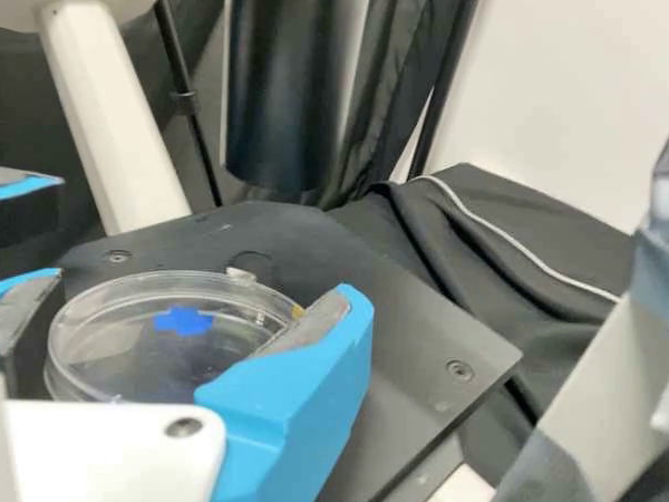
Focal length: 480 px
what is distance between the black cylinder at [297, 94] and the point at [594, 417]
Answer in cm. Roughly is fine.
13cm.
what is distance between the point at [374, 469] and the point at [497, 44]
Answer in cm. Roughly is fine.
81cm.
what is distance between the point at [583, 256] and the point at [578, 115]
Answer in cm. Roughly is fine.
24cm.
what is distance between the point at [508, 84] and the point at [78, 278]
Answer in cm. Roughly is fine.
78cm.
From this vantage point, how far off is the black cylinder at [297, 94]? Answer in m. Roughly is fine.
0.17m.
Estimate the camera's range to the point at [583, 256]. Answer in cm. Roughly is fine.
68cm.
